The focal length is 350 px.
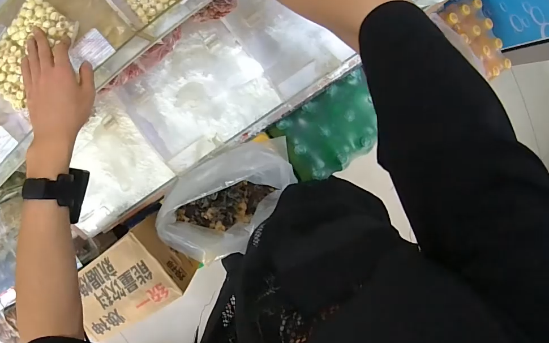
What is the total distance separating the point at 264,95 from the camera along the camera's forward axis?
2.486 feet

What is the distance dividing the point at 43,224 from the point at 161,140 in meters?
0.50

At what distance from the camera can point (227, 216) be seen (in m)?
0.81

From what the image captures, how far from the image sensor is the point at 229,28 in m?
0.69

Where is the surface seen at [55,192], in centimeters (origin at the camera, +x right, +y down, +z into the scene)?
(-22.5, 2.1, 30.8)

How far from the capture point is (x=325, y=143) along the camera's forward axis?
889mm

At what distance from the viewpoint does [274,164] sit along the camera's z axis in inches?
28.98

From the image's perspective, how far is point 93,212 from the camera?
0.75 meters

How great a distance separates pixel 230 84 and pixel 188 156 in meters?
0.18

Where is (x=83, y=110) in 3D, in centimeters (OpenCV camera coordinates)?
(-21.5, -7.4, 35.4)

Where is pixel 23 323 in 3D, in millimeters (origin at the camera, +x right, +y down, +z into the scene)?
(-248, 161, 264)

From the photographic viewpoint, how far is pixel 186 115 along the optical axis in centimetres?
74.1

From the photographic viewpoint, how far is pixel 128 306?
2.385ft

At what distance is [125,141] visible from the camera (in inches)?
30.06

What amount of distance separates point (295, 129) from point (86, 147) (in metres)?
0.51
